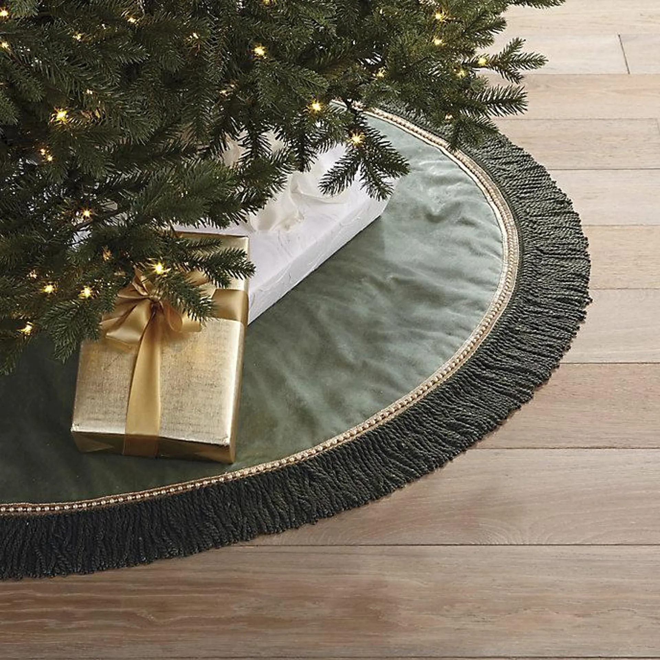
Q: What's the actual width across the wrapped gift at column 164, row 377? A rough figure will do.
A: 0.2 metres
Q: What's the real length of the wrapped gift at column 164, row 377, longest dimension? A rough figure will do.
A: 0.3 metres
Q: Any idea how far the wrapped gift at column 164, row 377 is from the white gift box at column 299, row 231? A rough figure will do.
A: 0.3 metres
